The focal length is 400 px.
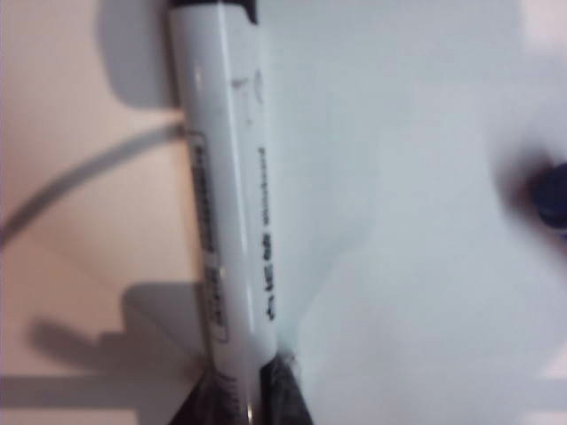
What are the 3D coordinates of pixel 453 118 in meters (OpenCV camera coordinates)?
(0.036, -0.020, 0.085)

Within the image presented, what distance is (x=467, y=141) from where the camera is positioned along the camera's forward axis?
0.285 ft

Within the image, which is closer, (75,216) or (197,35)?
(197,35)

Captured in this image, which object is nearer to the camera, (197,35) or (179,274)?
(197,35)

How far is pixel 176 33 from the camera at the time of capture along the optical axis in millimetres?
73

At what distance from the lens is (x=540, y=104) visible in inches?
3.30

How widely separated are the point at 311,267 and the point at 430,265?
0.094 ft

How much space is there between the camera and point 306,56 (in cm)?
8.2

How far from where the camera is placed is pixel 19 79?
0.08 meters

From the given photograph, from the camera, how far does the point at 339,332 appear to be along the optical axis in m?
0.10

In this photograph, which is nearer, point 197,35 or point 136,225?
point 197,35

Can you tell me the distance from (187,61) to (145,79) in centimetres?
1.5

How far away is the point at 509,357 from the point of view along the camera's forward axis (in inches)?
4.18

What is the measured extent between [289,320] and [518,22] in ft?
0.27

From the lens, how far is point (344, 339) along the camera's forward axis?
0.345 feet

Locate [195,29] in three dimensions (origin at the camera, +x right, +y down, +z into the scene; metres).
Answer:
(-0.015, -0.032, 0.071)

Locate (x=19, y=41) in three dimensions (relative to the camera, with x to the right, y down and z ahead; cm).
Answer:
(-5.3, -3.4, 8.2)

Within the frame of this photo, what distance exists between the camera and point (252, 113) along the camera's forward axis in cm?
7.8

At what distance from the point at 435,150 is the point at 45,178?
8.7cm
